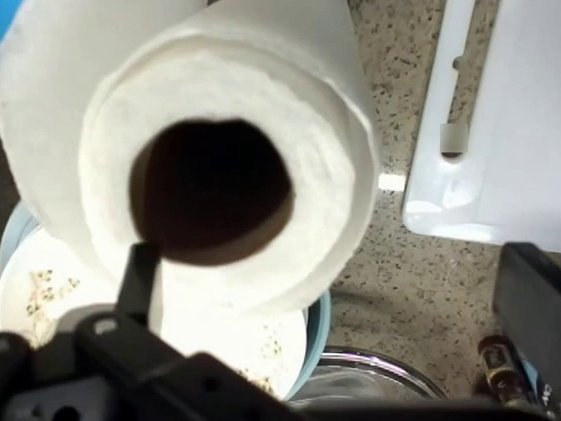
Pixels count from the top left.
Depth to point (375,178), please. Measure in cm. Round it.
16 centimetres.

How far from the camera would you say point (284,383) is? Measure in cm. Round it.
36 centimetres.

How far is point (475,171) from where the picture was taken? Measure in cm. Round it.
44 centimetres.

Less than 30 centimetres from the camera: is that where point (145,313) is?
Yes.

